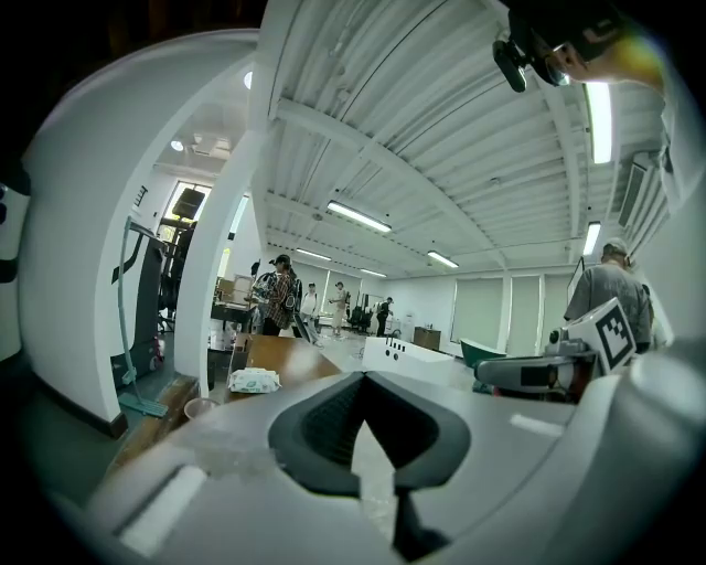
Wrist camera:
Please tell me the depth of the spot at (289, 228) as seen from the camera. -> 4.19m
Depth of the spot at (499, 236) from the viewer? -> 2.64m
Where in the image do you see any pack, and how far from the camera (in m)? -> (255, 380), 0.52m
